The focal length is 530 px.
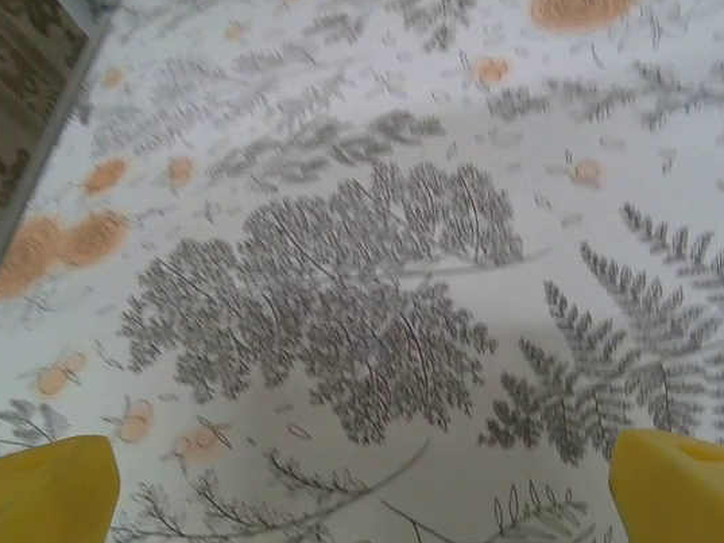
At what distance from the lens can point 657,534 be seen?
0.08m

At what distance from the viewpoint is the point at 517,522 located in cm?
13.7

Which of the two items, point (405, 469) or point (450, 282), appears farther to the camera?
point (450, 282)

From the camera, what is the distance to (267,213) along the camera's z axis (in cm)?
21.6

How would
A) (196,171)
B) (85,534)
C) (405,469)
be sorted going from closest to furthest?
(85,534), (405,469), (196,171)

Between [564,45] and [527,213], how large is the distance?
0.09 metres

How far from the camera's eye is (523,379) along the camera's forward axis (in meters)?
0.15

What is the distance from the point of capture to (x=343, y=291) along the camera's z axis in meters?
0.19

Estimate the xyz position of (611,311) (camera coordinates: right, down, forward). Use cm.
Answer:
(7.4, 1.2, 15.7)

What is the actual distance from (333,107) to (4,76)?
274 millimetres

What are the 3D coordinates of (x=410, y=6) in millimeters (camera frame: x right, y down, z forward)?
(24, -131, 257)

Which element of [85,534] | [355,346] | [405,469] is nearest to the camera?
[85,534]

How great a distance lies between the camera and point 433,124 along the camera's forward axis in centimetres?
21.4

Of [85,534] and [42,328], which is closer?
[85,534]

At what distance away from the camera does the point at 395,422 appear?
0.16 metres

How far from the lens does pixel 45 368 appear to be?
20.9 centimetres

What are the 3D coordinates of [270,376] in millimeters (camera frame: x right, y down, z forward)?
(-31, 36, 178)

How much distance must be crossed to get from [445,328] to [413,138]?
85 mm

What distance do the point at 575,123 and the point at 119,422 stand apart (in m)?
0.20

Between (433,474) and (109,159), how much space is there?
22.3 centimetres

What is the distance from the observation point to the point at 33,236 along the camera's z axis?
0.829ft

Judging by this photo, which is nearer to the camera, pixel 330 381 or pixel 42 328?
pixel 330 381

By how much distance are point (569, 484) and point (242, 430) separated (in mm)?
100
